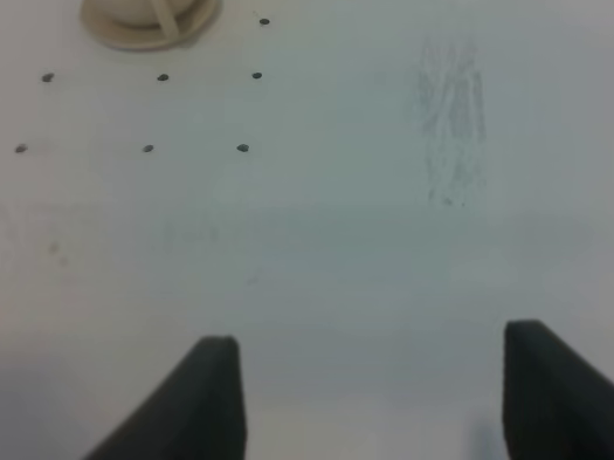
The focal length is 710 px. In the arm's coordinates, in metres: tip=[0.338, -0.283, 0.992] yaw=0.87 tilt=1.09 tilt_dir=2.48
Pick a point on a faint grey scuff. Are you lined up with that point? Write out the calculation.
Faint grey scuff: at (453, 122)
Spot straight below the gripper: below the picture
Offset right in the picture ≈ 0.069 m
Offset up in the picture ≈ 0.290 m
Picture right, in the arm's axes = (cos(yaw), sin(yaw)) = (cos(0.87), sin(0.87)) = (0.645, 0.764)
Picture up, in the arm's axes = (-sin(yaw), cos(yaw)) = (-0.764, 0.645)
Move = offset right · picture right + offset up · picture up = 0.069 · (0.645, 0.764) + 0.290 · (-0.764, 0.645) = (-0.177, 0.240) m
Target = tip + move = (0.338, -0.283) + (-0.177, 0.240) = (0.161, -0.043) m
Length of the move = √((-0.177)² + 0.240²) = 0.298 m
Lined up (within 0.02 m)? 0.298 ≥ 0.02, so no
